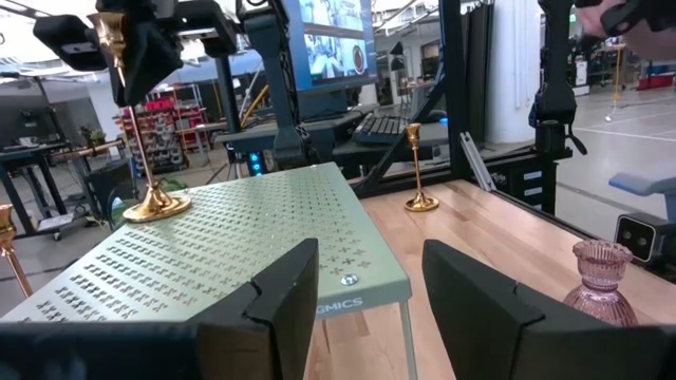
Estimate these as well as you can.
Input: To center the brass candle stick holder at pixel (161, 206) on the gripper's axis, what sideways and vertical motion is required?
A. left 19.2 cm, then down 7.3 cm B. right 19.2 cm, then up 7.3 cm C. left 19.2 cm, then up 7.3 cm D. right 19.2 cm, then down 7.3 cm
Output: A
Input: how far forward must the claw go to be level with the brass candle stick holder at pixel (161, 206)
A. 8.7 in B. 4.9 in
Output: A
